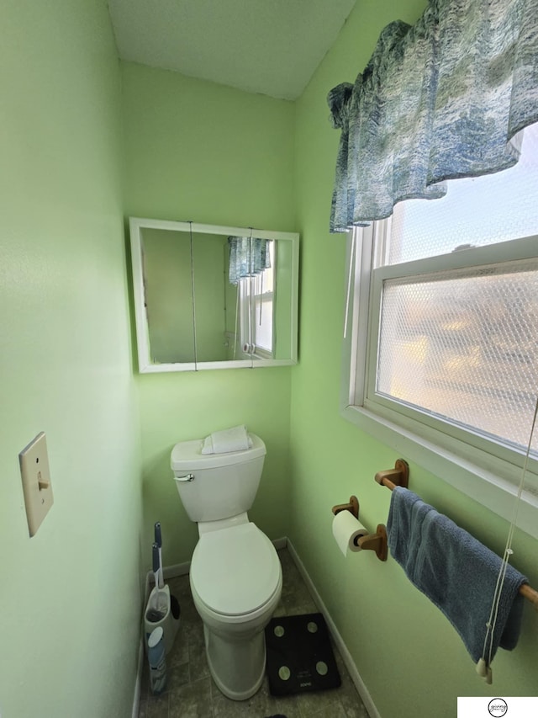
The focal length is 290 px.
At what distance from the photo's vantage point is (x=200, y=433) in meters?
1.60

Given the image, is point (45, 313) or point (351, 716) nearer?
point (45, 313)

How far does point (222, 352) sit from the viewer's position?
5.07ft

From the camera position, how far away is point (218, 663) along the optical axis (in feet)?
3.90

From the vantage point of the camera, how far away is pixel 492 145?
569mm

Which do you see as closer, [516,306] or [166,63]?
[516,306]

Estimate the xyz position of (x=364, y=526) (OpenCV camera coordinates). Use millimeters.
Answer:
(365, 640, 1093)

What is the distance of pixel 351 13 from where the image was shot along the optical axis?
3.43 ft

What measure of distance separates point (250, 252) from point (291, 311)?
1.25ft

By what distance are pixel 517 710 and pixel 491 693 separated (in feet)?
0.25

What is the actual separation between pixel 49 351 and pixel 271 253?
49.3 inches

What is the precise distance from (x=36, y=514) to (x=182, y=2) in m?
1.62

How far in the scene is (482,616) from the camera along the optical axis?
605 mm

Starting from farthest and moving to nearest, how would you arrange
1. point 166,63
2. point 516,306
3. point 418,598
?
point 166,63
point 418,598
point 516,306

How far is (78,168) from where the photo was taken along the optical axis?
2.10 ft

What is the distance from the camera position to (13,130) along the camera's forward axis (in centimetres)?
38

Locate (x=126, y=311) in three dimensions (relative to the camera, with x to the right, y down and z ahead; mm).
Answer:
(-641, -216, 1286)

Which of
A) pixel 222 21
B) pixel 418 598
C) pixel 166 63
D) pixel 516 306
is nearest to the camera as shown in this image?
pixel 516 306

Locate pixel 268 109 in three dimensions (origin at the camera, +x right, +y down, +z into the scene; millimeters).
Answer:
(-2, -1287, 1474)

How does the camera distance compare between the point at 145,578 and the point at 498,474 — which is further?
the point at 145,578

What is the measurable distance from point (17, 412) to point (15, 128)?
0.38m

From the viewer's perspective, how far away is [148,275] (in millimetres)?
1359

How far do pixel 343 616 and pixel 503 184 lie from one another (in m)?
1.68
